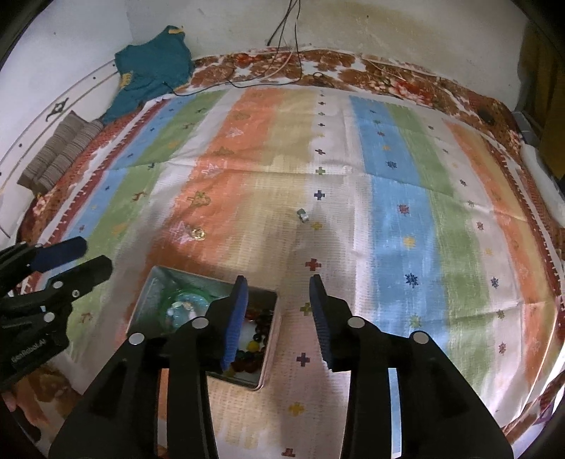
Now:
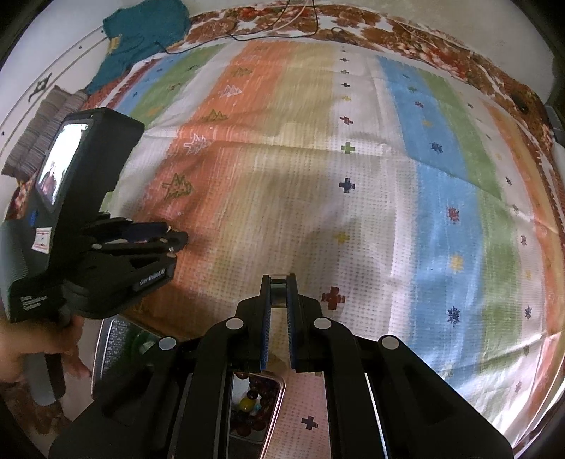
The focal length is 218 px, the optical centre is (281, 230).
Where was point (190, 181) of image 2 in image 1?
[209, 196]
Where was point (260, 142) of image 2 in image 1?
[259, 170]
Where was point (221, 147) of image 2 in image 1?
[231, 173]
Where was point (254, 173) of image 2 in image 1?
[255, 190]
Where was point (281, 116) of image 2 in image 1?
[273, 151]
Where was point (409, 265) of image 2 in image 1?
[368, 244]
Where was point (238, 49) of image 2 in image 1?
[237, 95]
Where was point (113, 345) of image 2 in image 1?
[151, 297]
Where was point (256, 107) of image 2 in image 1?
[255, 144]
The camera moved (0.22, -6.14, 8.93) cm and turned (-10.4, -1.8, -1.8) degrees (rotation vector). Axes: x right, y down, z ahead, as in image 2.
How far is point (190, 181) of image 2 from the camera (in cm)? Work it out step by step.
Match in image 1: (209, 196)
Lens distortion: too large to triangulate
Depth by eye ≈ 22.8 cm
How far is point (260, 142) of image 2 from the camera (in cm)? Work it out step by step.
Match in image 1: (259, 170)
Lens distortion: too large to triangulate
Depth by eye ≈ 24.3 cm
